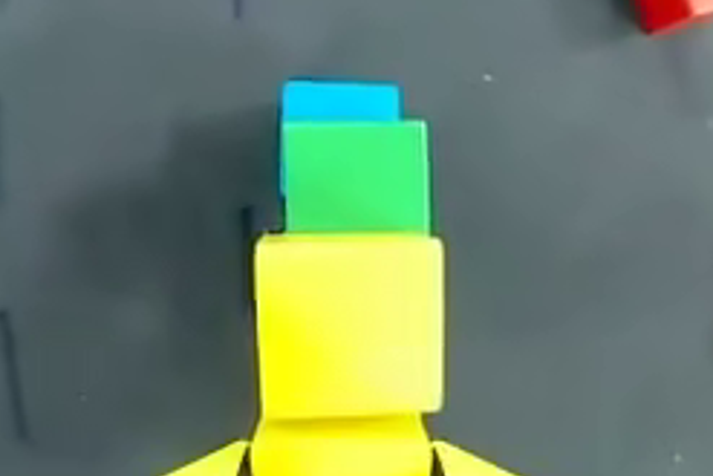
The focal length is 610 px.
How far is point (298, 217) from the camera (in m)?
0.128
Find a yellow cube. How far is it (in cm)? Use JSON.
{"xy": [347, 307], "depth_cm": 9.8}
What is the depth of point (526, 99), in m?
0.191
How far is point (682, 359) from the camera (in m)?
0.198
